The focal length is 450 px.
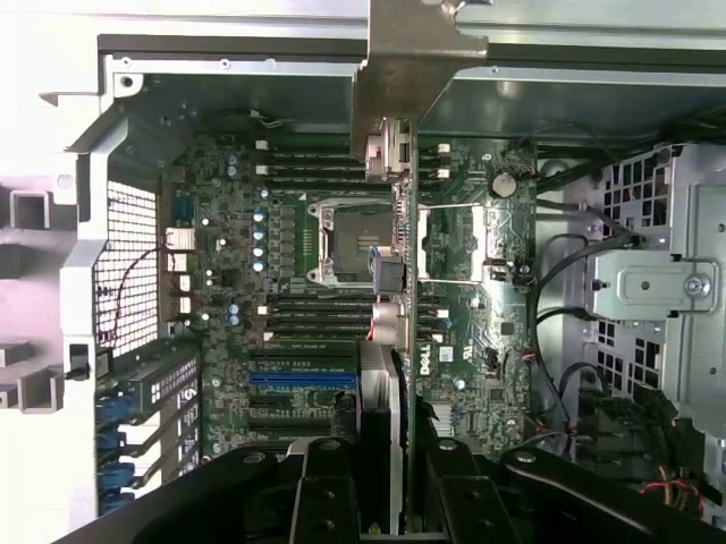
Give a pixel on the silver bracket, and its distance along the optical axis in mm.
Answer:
[413, 57], 96 mm

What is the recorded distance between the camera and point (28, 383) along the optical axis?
0.359 m

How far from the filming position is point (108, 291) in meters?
0.254

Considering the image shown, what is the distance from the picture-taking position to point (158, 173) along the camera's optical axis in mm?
328

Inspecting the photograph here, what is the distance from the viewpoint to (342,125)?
36.0cm

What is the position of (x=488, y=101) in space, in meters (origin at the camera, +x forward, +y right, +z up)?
(0.278, 0.079, 0.110)

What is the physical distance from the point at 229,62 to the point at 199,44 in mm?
17

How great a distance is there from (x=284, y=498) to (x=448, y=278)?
0.982 ft

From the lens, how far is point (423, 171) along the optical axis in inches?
14.63

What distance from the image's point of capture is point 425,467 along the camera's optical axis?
106 mm

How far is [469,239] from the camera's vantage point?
378 mm

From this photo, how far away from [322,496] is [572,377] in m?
0.363

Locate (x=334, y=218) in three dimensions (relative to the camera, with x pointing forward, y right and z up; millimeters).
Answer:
(375, -23, 49)

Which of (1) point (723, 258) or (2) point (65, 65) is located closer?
(2) point (65, 65)

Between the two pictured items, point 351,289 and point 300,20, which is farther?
point 351,289

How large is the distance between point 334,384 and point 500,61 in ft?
0.893

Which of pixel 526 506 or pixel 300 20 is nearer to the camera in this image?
pixel 526 506

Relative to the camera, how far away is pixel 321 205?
0.374 m
